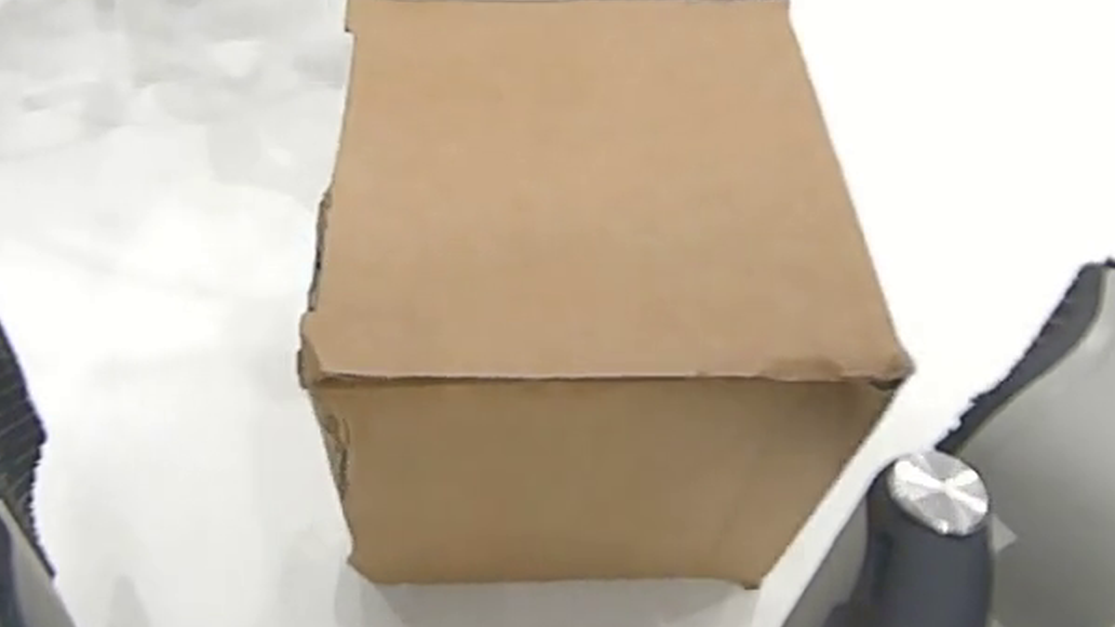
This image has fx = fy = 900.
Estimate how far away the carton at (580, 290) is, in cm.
12.6
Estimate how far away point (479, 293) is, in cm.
12.4
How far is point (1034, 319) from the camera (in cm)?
21.0
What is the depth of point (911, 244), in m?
0.226
